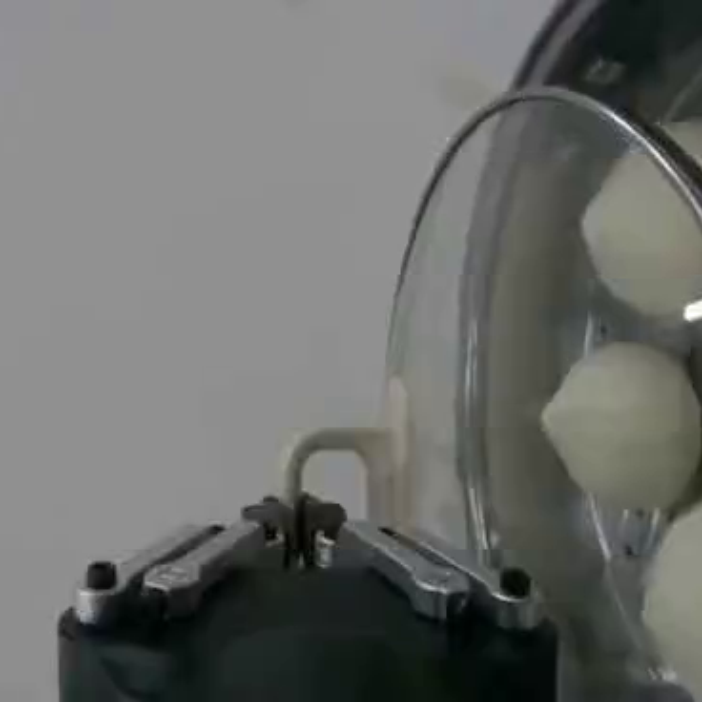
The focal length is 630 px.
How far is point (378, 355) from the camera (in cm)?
52.4
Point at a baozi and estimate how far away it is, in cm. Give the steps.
Location: (624, 420)
Edges: (586, 492), (675, 359)
Size in the image = sqrt((675 - 586)^2 + (492 - 359)^2) = 160 px
Real size: about 6.8 cm
Distance from the camera = focal length * real size / size in the image = 630 * 6.8 / 160 = 26.8 cm
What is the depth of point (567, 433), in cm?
27.5
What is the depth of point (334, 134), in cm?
56.9
